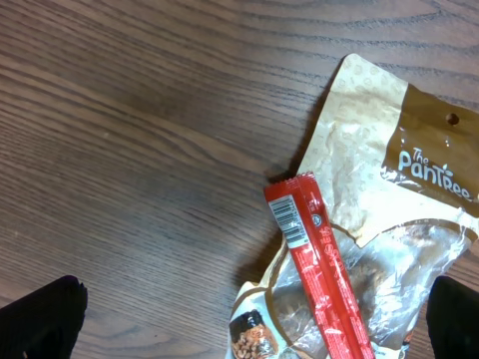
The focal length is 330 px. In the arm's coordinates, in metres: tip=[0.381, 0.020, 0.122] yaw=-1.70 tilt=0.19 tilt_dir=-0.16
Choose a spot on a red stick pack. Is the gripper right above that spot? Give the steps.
Red stick pack: pixel (294, 199)
Going straight down, the gripper lands at: (248, 181)
Gap right in the picture ≈ 0.028 m
Gap up in the picture ≈ -0.006 m
Picture right, in the arm's axes = (cos(yaw), sin(yaw)) = (cos(-1.70), sin(-1.70)) = (-0.129, -0.992)
Picture up, in the arm's axes = (-sin(yaw), cos(yaw)) = (0.992, -0.129)
Move = gap right * picture right + gap up * picture up = 0.028 * (-0.129, -0.992) + (-0.006) * (0.992, -0.129) = (-0.010, -0.027) m
Goal = tip + move = (0.381, 0.020) + (-0.010, -0.027) = (0.371, -0.007) m
Distance to move = sqrt((-0.010)^2 + (-0.027)^2) = 0.029 m
Lined up (within 0.02 m)? 0.029 >= 0.02, so no
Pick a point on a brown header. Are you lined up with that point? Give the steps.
Brown header: pixel (441, 146)
Going straight down, the gripper lands at: (248, 181)
Gap right in the picture ≈ 0.115 m
Gap up in the picture ≈ 0.028 m
Picture right, in the arm's axes = (cos(yaw), sin(yaw)) = (cos(-1.70), sin(-1.70)) = (-0.129, -0.992)
Picture up, in the arm's axes = (-sin(yaw), cos(yaw)) = (0.992, -0.129)
Move = gap right * picture right + gap up * picture up = 0.115 * (-0.129, -0.992) + 0.028 * (0.992, -0.129) = (0.013, -0.118) m
Goal = tip + move = (0.381, 0.020) + (0.013, -0.118) = (0.394, -0.098) m
Distance to move = sqrt(0.013^2 + (-0.118)^2) = 0.119 m
Lined up (within 0.02 m)? 0.119 >= 0.02, so no
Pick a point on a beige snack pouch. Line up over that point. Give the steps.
Beige snack pouch: pixel (427, 174)
Going straight down, the gripper lands at: (248, 181)
Gap right in the picture ≈ 0.106 m
Gap up in the picture ≈ 0.012 m
Picture right, in the arm's axes = (cos(yaw), sin(yaw)) = (cos(-1.70), sin(-1.70)) = (-0.129, -0.992)
Picture up, in the arm's axes = (-sin(yaw), cos(yaw)) = (0.992, -0.129)
Move = gap right * picture right + gap up * picture up = 0.106 * (-0.129, -0.992) + 0.012 * (0.992, -0.129) = (-0.002, -0.107) m
Goal = tip + move = (0.381, 0.020) + (-0.002, -0.107) = (0.379, -0.087) m
Distance to move = sqrt((-0.002)^2 + (-0.107)^2) = 0.107 m
Already lined up (within 0.02 m)? 0.107 >= 0.02, so no
